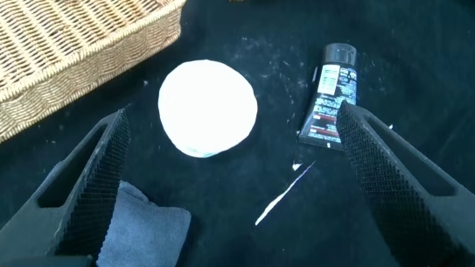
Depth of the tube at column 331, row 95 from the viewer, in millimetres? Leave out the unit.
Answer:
338
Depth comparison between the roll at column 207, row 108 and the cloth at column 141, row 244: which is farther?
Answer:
roll
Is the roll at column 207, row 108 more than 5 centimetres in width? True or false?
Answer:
true
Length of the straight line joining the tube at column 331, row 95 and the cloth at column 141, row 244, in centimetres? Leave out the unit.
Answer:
26.4
